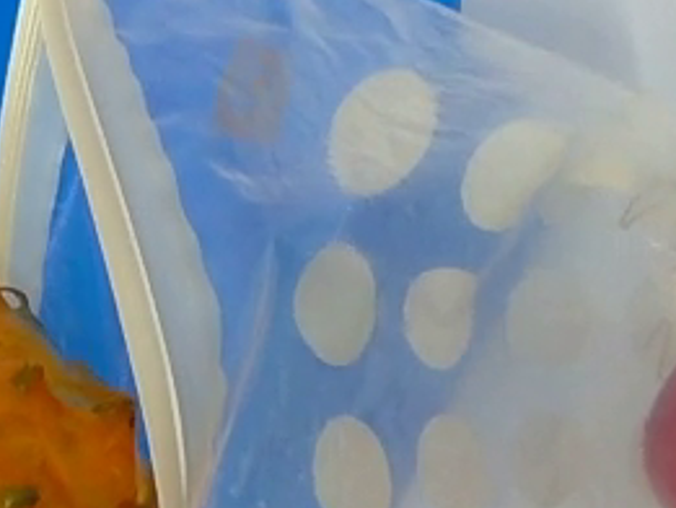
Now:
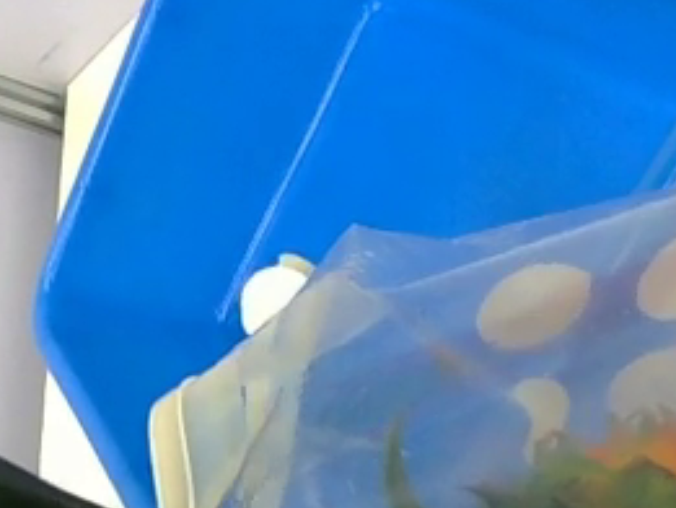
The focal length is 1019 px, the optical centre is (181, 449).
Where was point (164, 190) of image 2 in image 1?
out of view
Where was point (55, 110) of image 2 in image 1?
out of view
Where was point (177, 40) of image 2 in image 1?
out of view
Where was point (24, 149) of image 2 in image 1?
out of view
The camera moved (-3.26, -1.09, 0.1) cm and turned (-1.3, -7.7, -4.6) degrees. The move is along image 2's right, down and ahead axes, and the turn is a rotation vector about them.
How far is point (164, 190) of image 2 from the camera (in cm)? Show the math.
Same point in image 1: out of view, so can't triangulate
Depth by eye ≈ 62.9 cm
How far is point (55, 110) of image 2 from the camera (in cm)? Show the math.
Same point in image 1: out of view, so can't triangulate
Depth by eye ≈ 101.8 cm
